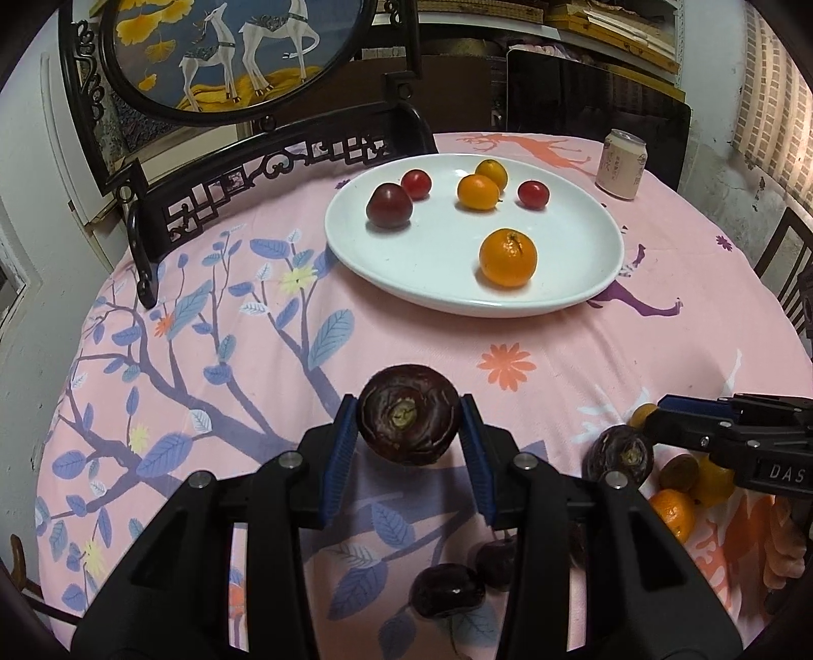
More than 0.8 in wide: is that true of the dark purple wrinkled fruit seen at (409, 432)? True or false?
true
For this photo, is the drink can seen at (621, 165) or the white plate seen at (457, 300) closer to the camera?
The white plate, by the look of it.
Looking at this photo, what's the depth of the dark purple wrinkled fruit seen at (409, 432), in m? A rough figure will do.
Looks like 0.11 m.
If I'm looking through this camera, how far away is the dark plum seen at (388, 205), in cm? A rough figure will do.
24 cm, roughly.
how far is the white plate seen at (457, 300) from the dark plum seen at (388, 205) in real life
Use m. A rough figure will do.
The distance is about 0.12 m.
